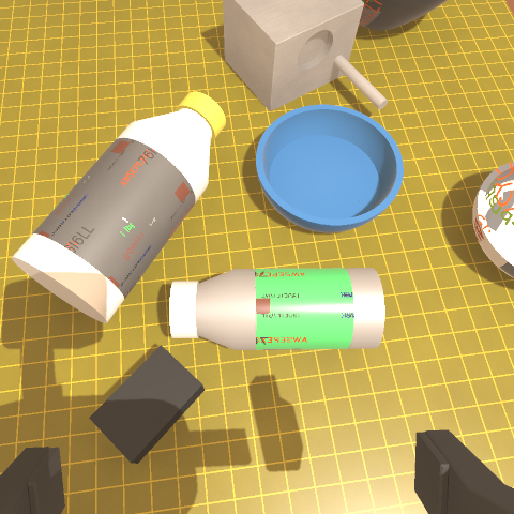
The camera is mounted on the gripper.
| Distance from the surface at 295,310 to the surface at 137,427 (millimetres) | 95 |
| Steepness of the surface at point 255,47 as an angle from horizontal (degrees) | 90 |
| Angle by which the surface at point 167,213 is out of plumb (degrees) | 22 |
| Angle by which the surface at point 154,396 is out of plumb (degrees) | 90 |
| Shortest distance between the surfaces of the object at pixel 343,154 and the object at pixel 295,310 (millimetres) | 27 |
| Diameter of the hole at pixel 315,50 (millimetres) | 29 |
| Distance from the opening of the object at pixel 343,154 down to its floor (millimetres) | 19 |
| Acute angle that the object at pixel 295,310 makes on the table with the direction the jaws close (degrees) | 1 |
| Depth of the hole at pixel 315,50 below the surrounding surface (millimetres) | 6 |
